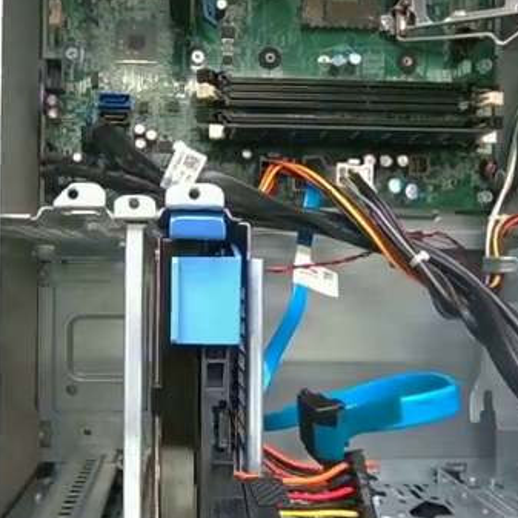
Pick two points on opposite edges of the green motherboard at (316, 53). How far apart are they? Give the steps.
Physical size: about 24.2 cm
Endpoints: (46, 53), (495, 53)
Size in the image = 495 - 46 = 449 px
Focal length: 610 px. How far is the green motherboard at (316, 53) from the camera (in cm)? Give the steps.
Depth = focal length * physical size / size in the image = 610 * 24.2 / 449 = 32.9 cm
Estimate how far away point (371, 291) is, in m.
0.346
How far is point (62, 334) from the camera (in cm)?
33.4
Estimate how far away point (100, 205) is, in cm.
18.1
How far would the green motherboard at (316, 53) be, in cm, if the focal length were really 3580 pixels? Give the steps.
Depth = focal length * physical size / size in the image = 3580 * 24.2 / 449 = 193.0 cm
